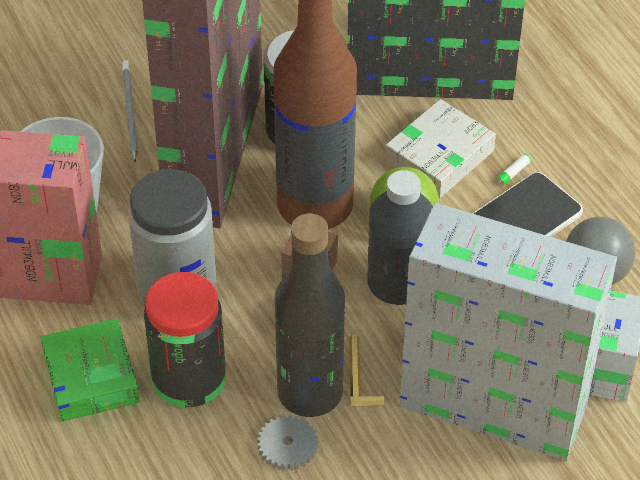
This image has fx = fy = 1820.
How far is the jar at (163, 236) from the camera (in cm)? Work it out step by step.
Real size ≈ 7.4 cm
Edges: (131, 240), (212, 230)
Size in the image = √((212 − 131)² + (240 − 230)²) = 82 px
Distance = focal length × real size / size in the image = 1820 × 7.4 / 82 = 164.2 cm
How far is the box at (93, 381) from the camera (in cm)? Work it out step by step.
Real size ≈ 8.3 cm
Edges: (80, 327), (101, 411)
Size in the image = √((101 − 80)² + (411 − 327)²) = 87 px
Distance = focal length × real size / size in the image = 1820 × 8.3 / 87 = 173.6 cm
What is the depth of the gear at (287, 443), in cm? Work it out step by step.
Real size ≈ 5.3 cm
Edges: (257, 443), (317, 443)
Size in the image = 317 − 257 = 60 px
Distance = focal length × real size / size in the image = 1820 × 5.3 / 60 = 160.8 cm
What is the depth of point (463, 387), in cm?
158.4
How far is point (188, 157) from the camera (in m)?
1.703
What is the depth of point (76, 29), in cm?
195.3
